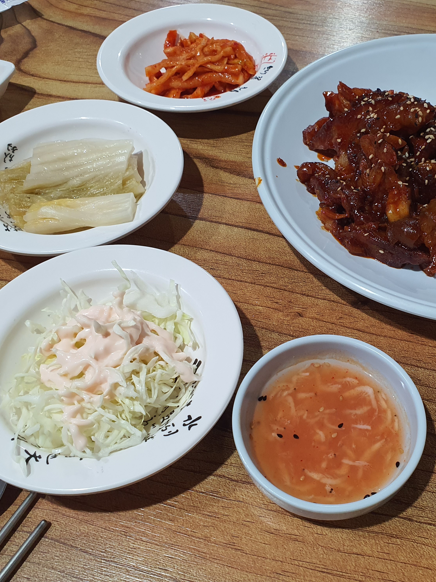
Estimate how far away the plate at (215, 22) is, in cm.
47.1
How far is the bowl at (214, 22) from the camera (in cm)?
47.1
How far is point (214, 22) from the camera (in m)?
0.458
